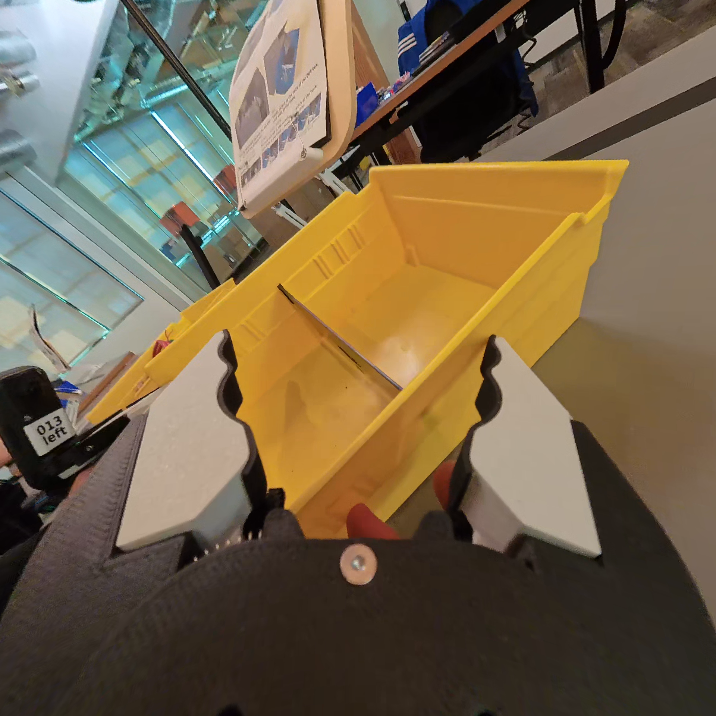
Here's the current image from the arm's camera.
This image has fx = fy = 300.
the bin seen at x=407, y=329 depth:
0.9 feet.
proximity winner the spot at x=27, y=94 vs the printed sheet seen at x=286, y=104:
The printed sheet seen at x=286, y=104.
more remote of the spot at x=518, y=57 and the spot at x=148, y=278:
The spot at x=148, y=278.
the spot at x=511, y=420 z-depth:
0.3 feet.
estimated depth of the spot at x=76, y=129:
11.1 feet.
